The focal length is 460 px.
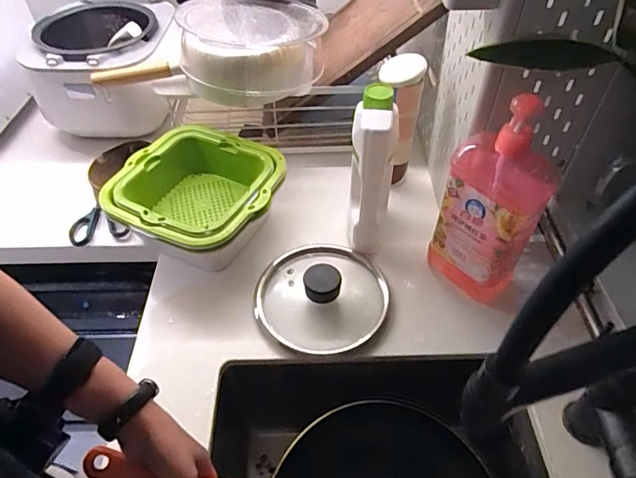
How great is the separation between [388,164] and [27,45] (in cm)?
70.8

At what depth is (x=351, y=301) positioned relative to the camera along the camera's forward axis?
2.160 ft

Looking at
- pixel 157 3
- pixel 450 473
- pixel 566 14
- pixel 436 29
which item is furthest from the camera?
pixel 157 3

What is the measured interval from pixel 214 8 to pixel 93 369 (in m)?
0.64

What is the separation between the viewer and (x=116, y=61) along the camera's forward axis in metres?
0.80

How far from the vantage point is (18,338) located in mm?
387

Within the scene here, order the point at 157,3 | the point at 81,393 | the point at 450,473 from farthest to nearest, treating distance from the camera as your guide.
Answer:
the point at 157,3 > the point at 450,473 > the point at 81,393

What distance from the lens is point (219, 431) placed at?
745 millimetres

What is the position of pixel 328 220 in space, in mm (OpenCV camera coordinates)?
(19, -32, 808)

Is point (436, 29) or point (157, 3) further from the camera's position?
point (157, 3)

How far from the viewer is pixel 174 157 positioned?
780mm

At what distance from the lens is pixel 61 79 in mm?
819

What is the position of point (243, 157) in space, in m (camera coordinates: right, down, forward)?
(-0.121, -0.133, 0.751)

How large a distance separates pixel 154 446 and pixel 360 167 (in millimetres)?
398

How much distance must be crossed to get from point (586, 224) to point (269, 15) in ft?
2.03

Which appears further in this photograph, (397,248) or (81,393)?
(397,248)

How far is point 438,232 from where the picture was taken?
64.3 centimetres

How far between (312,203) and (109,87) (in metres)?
0.41

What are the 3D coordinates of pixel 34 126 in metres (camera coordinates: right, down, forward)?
(-0.567, -0.225, 0.920)

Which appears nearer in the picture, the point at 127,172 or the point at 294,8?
the point at 127,172

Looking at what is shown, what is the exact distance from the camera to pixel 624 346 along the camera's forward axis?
0.36 meters

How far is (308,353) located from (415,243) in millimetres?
253

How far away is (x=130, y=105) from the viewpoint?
829 mm
